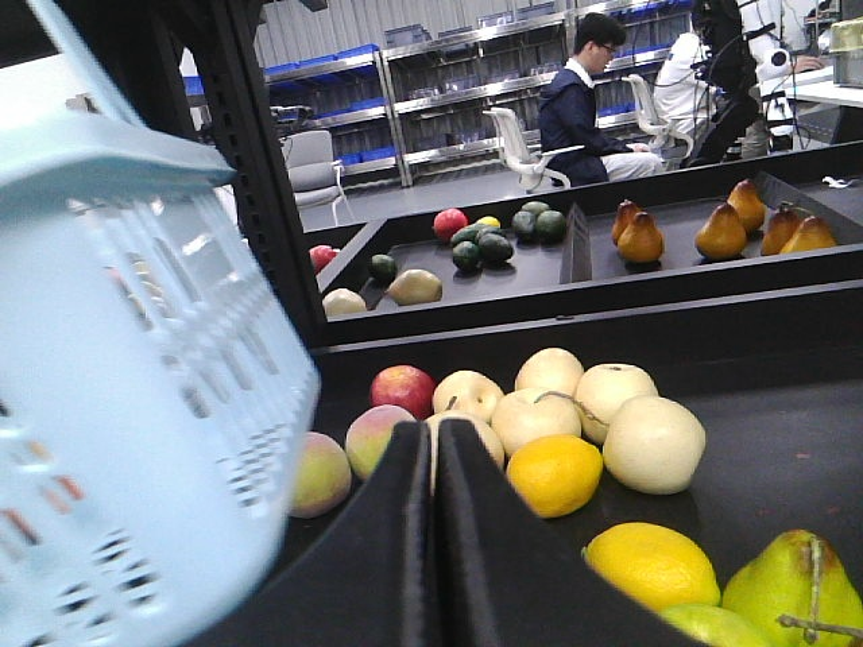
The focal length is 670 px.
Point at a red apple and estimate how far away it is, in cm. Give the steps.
Pixel: (451, 221)
Opposite edges: (435, 234), (460, 211)
Apparent span = √((460 − 435)² + (234 − 211)²) = 34 px
Real span ≈ 7.9 cm
Distance from the camera = focal length × real span / apparent span = 670 × 7.9 / 34 = 155.7 cm
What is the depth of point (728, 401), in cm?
69.0
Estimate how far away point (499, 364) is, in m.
0.823
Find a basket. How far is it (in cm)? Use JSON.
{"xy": [159, 378], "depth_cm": 22.6}
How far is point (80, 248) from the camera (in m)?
0.212
